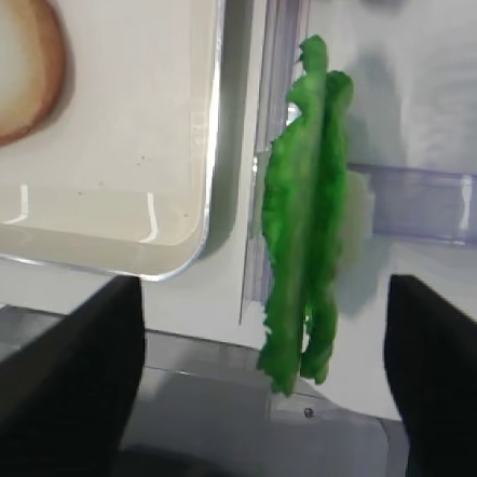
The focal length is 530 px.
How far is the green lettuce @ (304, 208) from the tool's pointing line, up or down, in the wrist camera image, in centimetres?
1.4cm up

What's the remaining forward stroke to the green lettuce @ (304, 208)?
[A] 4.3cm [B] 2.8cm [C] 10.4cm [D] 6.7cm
B

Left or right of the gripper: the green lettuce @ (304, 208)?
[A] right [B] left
A

